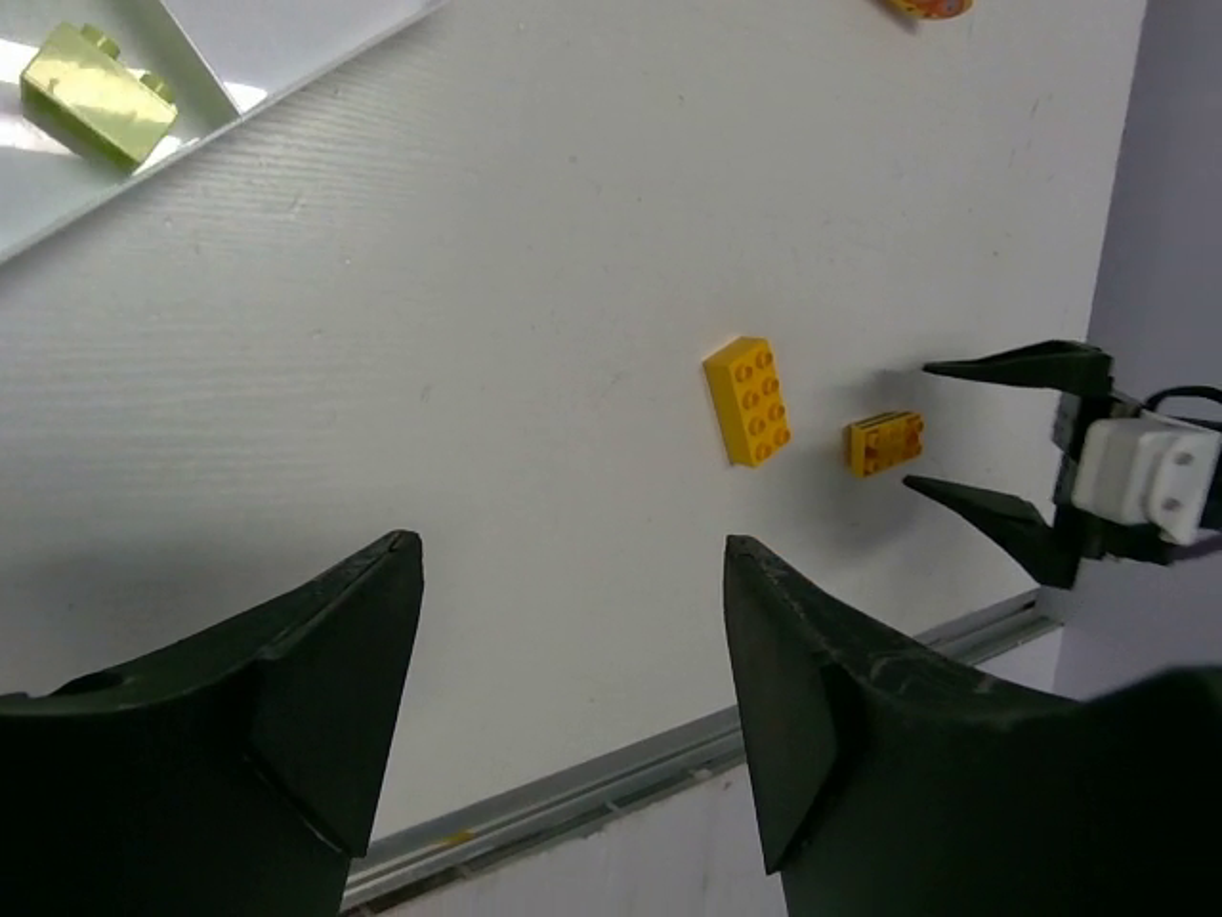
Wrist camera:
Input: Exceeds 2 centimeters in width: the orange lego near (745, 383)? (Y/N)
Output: Y
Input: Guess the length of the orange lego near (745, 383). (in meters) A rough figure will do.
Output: 0.07 meters, roughly.
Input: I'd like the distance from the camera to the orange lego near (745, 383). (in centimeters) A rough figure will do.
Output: That's 39 centimeters.
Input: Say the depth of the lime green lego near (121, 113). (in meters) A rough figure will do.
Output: Roughly 0.20 meters from the viewpoint.
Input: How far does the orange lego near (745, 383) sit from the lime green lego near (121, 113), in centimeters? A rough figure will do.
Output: Roughly 29 centimeters in a straight line.
